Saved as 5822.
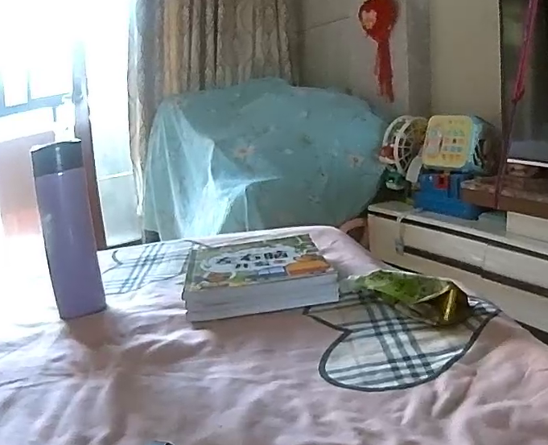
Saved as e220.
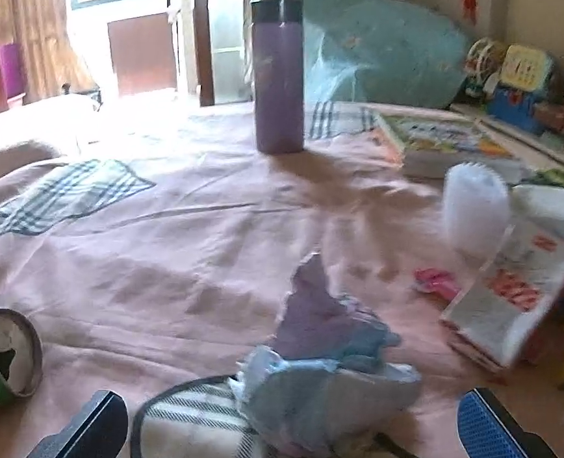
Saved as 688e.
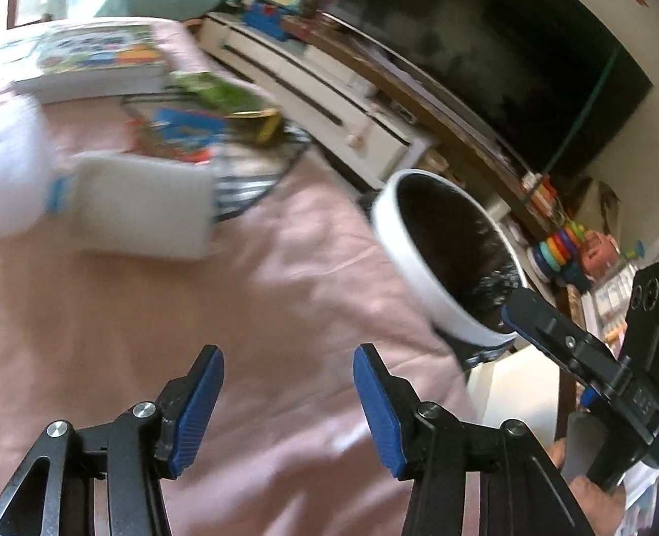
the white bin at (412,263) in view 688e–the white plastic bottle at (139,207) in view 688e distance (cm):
19
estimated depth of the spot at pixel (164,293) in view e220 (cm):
26
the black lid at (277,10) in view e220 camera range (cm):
42
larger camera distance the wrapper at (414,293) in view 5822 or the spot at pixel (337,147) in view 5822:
spot at pixel (337,147) in view 5822
